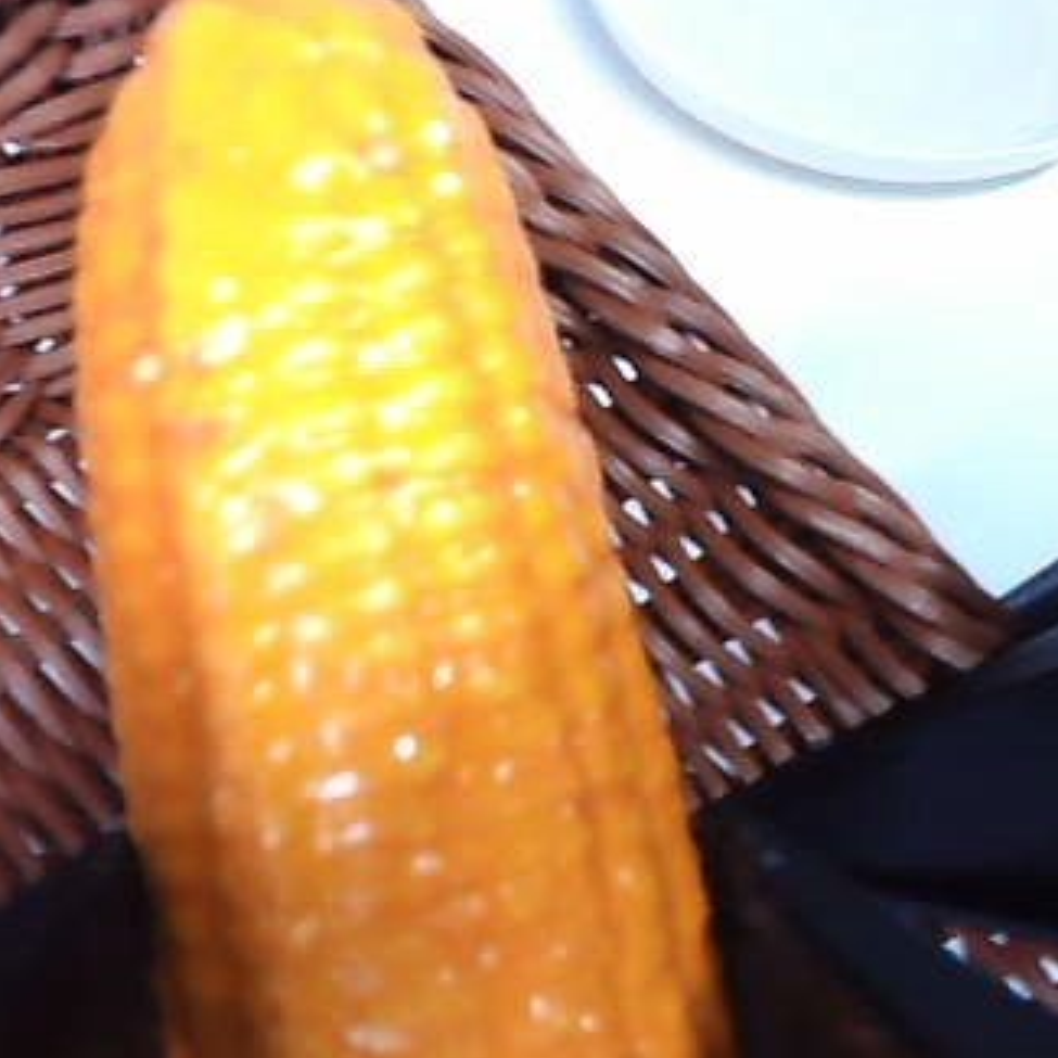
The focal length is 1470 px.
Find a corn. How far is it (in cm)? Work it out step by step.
Pixel: (382, 698)
Endpoints: (113, 712), (628, 597)
Size in pixels = sqrt((628 - 113)^2 + (712 - 597)^2) = 528 px
Physical size ≈ 5.0 cm
Depth = focal length * physical size / size in pixels = 1470 * 5.0 / 528 = 13.9 cm
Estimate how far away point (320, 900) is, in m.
0.13
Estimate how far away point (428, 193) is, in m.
0.14
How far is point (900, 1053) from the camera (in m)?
0.11
